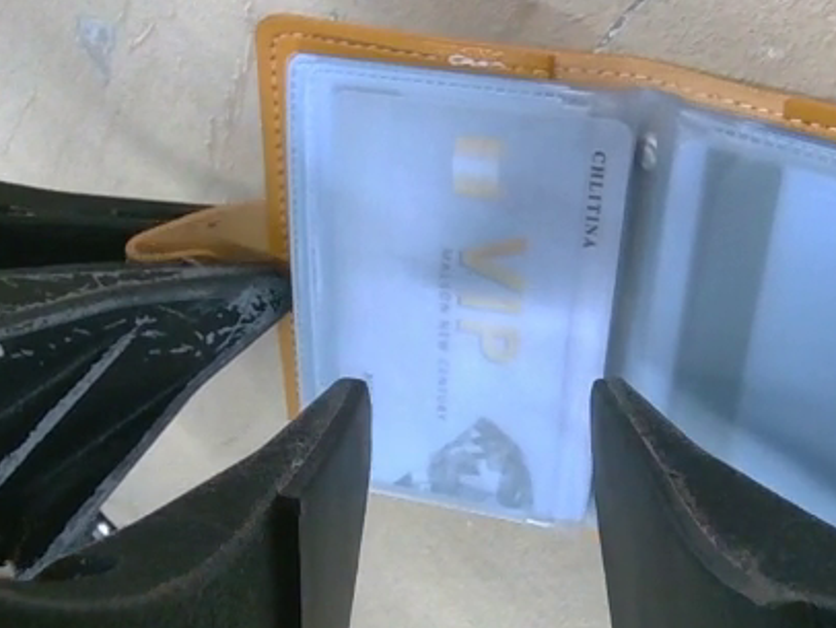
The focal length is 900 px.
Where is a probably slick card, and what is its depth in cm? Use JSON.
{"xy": [456, 169], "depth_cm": 15.7}
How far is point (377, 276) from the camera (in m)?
0.172
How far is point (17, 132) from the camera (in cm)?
27.3
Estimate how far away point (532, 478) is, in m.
0.181
